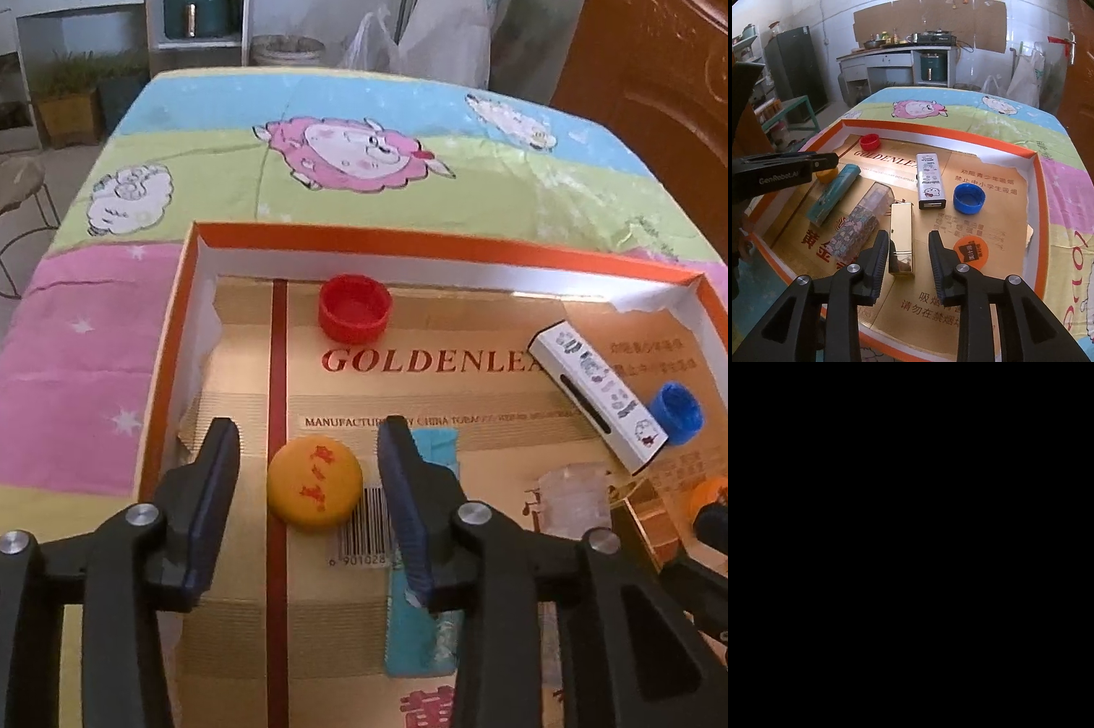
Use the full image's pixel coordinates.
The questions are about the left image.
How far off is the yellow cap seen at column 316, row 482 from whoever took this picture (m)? The yellow cap seen at column 316, row 482 sits 0.126 m from the camera.
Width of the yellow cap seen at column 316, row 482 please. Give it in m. The physical width of the yellow cap seen at column 316, row 482 comes out to 0.029 m.
